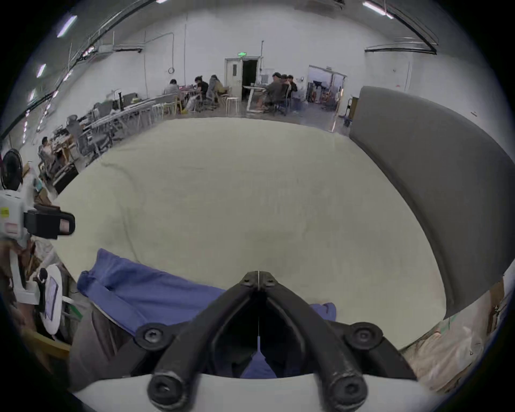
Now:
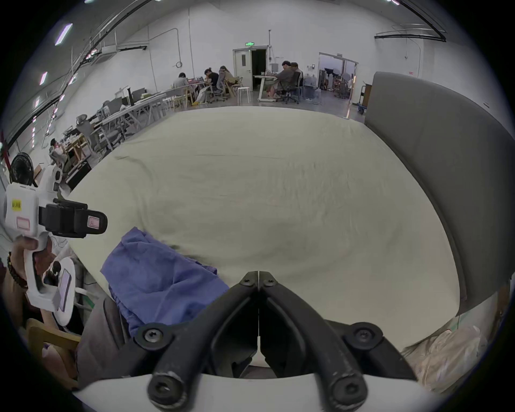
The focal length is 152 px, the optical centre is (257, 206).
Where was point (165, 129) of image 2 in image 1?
[153, 137]
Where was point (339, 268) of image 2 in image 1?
[322, 281]
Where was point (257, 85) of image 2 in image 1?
[246, 96]
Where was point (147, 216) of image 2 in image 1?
[133, 227]
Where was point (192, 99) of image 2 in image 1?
[181, 106]
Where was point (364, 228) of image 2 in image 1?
[346, 241]
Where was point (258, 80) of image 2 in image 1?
[247, 90]
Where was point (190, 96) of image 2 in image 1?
[179, 103]
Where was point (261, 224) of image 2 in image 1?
[245, 239]
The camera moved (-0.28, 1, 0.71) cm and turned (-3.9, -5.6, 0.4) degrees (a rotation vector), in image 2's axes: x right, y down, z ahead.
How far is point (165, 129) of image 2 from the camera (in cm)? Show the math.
In image 1: (153, 137)
Lens distortion: too large to triangulate
Estimated depth: about 87.5 cm
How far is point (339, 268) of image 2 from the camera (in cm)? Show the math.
In image 1: (322, 281)
Lens distortion: too large to triangulate
Estimated depth: about 25.4 cm
